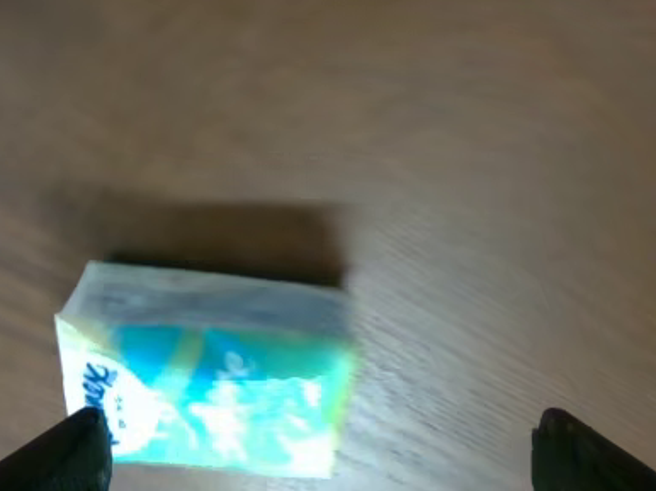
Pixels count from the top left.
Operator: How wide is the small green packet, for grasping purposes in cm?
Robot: About 7.0 cm, judging by the image.
